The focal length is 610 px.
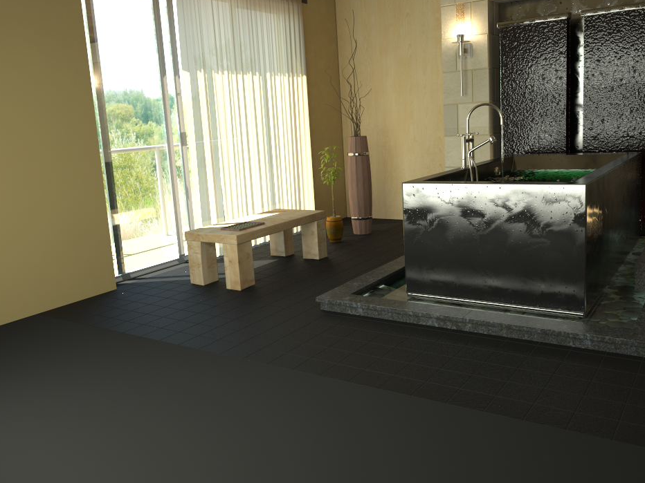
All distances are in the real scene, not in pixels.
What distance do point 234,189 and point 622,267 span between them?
3.25m

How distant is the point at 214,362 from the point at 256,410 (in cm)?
61

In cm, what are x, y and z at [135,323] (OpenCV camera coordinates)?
(-114, 50, 377)

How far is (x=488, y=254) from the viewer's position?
3.53 m

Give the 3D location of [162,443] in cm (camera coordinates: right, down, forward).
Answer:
(-60, 76, 233)

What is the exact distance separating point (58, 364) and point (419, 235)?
84.4 inches

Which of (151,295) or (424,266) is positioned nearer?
(424,266)

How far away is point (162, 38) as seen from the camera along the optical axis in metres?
5.03

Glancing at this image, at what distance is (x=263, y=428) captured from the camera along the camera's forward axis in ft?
7.85

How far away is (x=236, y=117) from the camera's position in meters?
5.52

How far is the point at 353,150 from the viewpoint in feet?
19.6

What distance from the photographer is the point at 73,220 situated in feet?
14.1

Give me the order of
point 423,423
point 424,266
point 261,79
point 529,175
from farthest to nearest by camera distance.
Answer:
1. point 261,79
2. point 529,175
3. point 424,266
4. point 423,423

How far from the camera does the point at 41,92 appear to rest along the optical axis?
159 inches

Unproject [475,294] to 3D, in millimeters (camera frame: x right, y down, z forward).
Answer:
(902, 310, 3629)

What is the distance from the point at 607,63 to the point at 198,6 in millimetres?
3475

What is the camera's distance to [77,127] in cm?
426

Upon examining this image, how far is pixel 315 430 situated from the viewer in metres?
2.35

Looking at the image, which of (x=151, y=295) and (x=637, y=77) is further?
(x=637, y=77)

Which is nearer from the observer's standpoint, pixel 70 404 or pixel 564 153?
pixel 70 404

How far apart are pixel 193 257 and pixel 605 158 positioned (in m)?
3.32

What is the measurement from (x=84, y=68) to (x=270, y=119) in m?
2.03

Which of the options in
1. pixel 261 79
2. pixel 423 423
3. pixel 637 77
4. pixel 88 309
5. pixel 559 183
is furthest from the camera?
pixel 261 79
